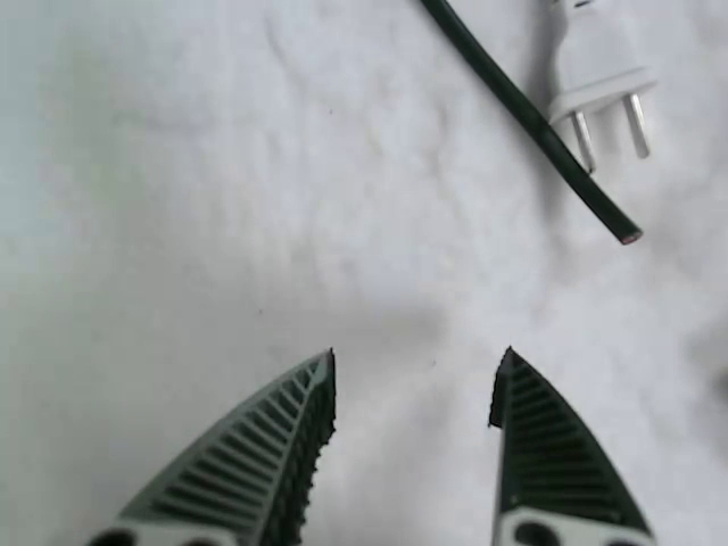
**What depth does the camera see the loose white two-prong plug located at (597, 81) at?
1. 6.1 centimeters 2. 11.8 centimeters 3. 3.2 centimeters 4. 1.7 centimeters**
2

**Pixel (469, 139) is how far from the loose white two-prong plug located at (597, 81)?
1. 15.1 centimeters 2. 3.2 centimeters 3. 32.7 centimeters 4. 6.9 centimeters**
2

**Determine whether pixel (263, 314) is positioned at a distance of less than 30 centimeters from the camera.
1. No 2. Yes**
2

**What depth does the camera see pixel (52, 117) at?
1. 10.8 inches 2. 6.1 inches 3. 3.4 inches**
2

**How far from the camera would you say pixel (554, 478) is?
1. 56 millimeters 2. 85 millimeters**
2

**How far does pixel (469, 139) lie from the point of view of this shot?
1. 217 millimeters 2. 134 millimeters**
2

